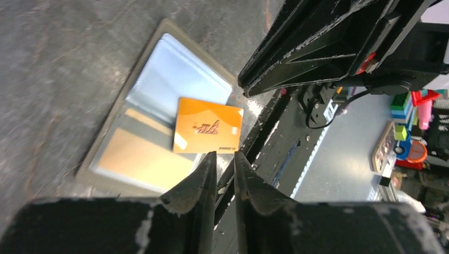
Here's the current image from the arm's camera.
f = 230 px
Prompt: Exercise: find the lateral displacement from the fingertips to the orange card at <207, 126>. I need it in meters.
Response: left by 0.019

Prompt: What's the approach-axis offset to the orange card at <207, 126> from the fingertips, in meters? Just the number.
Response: 0.075

